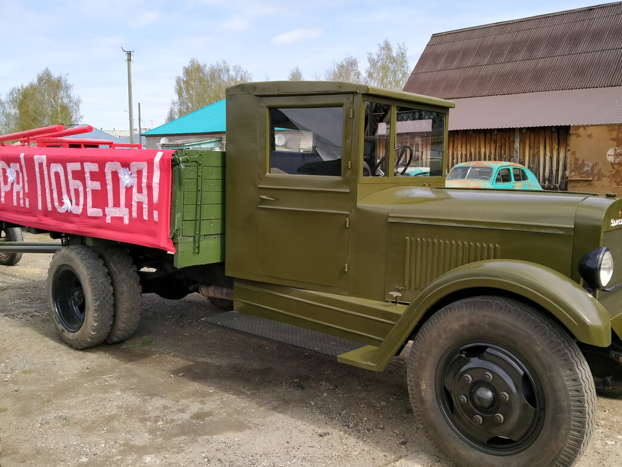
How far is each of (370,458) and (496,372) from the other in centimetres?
91

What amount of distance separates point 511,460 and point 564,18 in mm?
20334

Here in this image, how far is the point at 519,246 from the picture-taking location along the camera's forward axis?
116 inches

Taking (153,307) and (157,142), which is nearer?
(153,307)

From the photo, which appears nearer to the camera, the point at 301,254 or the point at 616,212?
the point at 616,212

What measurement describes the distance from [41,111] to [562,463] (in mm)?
46785

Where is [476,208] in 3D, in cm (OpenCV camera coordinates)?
(99, -15, 318)

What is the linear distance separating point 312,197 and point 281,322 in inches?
39.0

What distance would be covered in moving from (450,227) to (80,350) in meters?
3.48

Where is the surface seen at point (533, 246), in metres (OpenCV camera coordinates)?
(1.23, 0.07, 2.91)

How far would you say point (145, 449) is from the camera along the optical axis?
3.13 meters

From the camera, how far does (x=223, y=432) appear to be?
3.32 meters

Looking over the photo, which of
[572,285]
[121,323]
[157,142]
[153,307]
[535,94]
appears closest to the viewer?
[572,285]

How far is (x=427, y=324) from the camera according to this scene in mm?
2906

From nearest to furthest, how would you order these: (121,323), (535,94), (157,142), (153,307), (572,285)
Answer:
(572,285), (121,323), (153,307), (535,94), (157,142)

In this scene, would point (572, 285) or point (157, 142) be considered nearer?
point (572, 285)

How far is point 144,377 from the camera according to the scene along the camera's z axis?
4222 mm

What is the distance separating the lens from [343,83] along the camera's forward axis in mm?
3373

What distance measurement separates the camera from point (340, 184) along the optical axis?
3.50m

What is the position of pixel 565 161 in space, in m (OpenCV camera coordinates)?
(7.22, -2.04, 14.92)

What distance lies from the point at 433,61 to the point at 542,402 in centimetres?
2034

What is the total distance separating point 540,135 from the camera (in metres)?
15.3

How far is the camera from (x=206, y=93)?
44.4 metres
